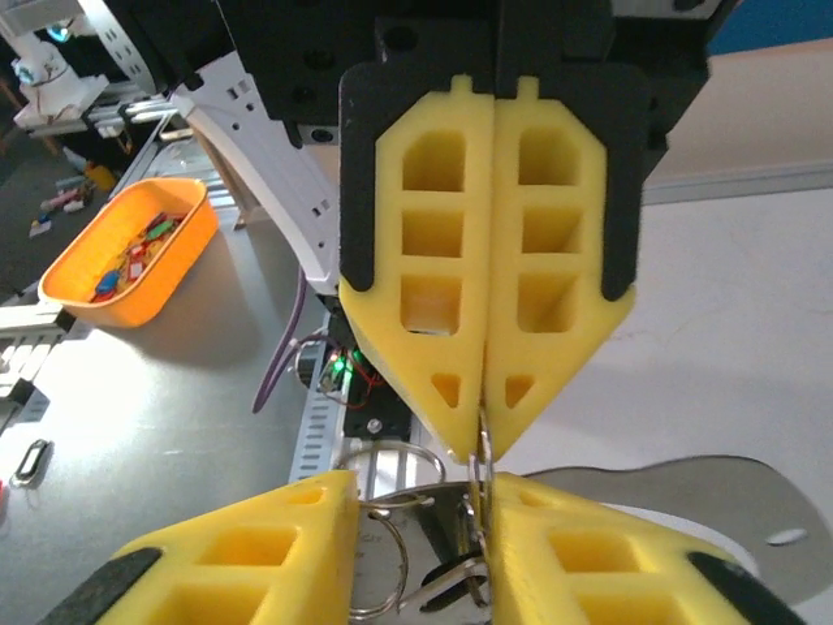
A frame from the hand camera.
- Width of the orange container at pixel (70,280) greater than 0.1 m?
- Yes
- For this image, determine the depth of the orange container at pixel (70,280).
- About 709 mm
